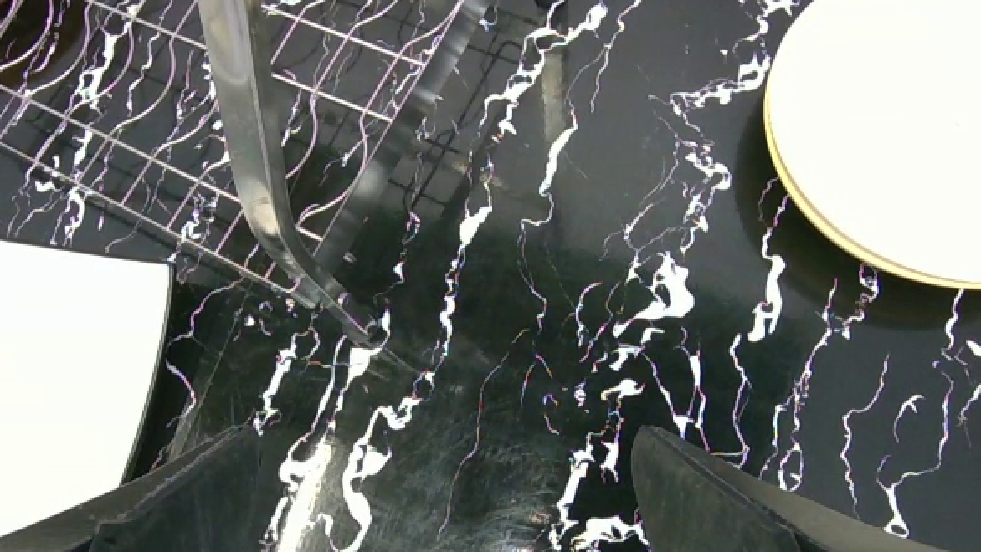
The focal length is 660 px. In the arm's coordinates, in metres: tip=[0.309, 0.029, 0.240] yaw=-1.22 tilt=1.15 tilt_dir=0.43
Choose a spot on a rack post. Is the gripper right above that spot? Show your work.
Rack post: at (255, 134)
Spot straight below the gripper: (517, 500)
Offset right in the image ~ -0.075 m
Offset up in the image ~ 0.117 m
Image right, in the arm's axes = (cos(yaw), sin(yaw)) = (cos(-1.22), sin(-1.22)) = (0.344, -0.939)
Image up, in the arm's axes = (-sin(yaw), cos(yaw)) = (0.939, 0.344)
Move = offset right * image right + offset up * image up = -0.075 * (0.344, -0.939) + 0.117 * (0.939, 0.344) = (0.084, 0.111) m
Goal = tip + move = (0.309, 0.029) + (0.084, 0.111) = (0.393, 0.140) m
Distance to move = sqrt(0.084**2 + 0.111**2) = 0.139 m
Lined up (within 0.02 m)? 0.139 >= 0.02, so no
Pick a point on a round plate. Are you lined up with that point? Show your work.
Round plate: at (898, 119)
Spot straight below the gripper: (517, 500)
Offset right in the image ~ 0.222 m
Offset up in the image ~ 0.204 m
Image right, in the arm's axes = (cos(yaw), sin(yaw)) = (cos(-1.22), sin(-1.22)) = (0.344, -0.939)
Image up, in the arm's axes = (-sin(yaw), cos(yaw)) = (0.939, 0.344)
Move = offset right * image right + offset up * image up = 0.222 * (0.344, -0.939) + 0.204 * (0.939, 0.344) = (0.268, -0.138) m
Goal = tip + move = (0.309, 0.029) + (0.268, -0.138) = (0.577, -0.109) m
Distance to move = sqrt(0.268**2 + (-0.138)**2) = 0.301 m
Lined up (within 0.02 m)? 0.301 >= 0.02, so no
